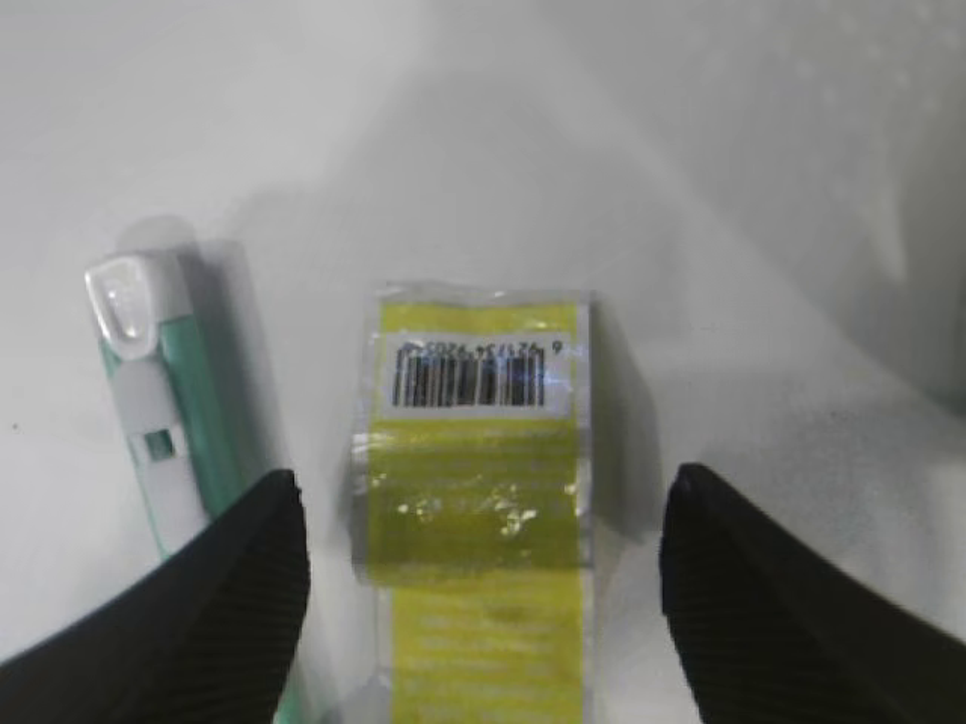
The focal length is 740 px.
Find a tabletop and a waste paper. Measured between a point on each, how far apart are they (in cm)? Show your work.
Tabletop: pixel (452, 136), depth ~ 12.6 cm
Waste paper: pixel (477, 513), depth ~ 11.6 cm
Gap across the image ~ 6.2 cm
Depth gap = 12.6 - 11.6 = 1.0 cm
Distance = sqrt(gap across the image**2 + depth gap**2) = sqrt(6.2**2 + 1.0**2) = 6.3 cm
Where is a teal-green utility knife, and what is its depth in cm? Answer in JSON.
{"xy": [180, 438], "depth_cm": 12.1}
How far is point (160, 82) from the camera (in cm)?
12.9
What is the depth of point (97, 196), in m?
0.132
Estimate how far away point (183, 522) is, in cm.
12.2
